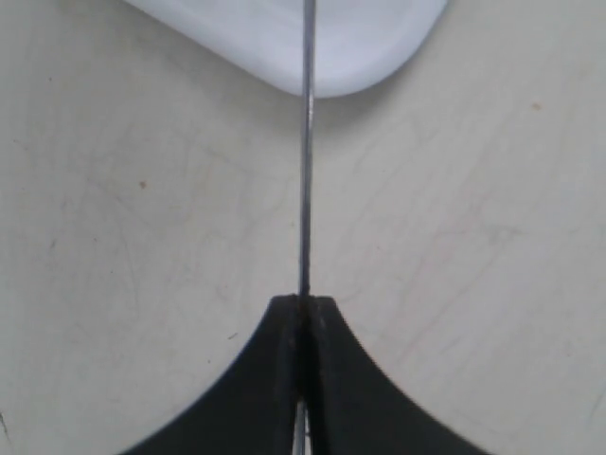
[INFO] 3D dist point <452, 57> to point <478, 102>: 1.4 cm
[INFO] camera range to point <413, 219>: 14.1 cm
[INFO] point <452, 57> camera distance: 12.6 cm
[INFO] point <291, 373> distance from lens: 8.2 cm
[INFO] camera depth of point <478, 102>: 12.6 cm
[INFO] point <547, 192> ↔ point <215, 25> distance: 10.4 cm
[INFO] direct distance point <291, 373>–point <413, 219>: 7.3 cm
